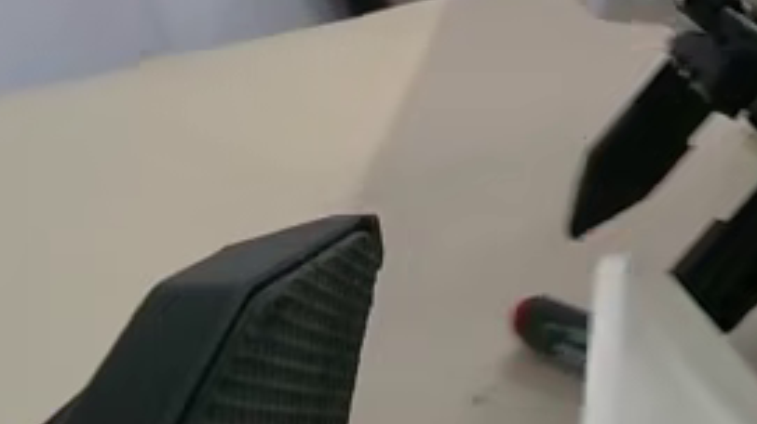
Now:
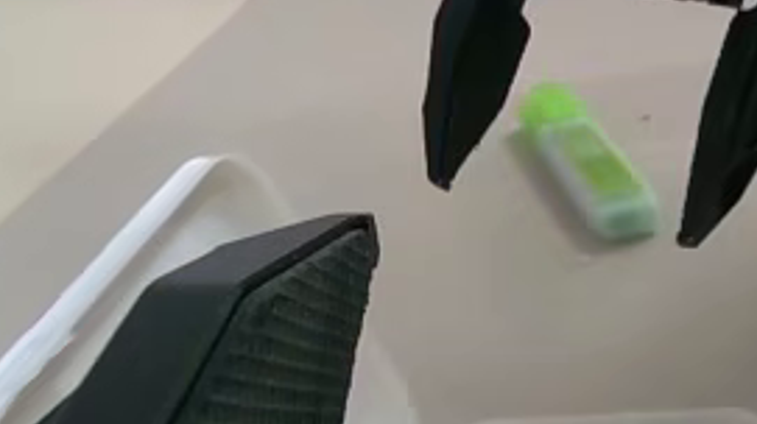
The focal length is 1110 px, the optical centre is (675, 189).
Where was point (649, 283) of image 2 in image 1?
out of view
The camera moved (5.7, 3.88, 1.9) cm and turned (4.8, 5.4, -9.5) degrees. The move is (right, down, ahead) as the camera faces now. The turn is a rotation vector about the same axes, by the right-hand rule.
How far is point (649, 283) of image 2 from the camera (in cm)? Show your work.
Match in image 1: out of view, so can't triangulate
Depth by eye ~ 36.1 cm
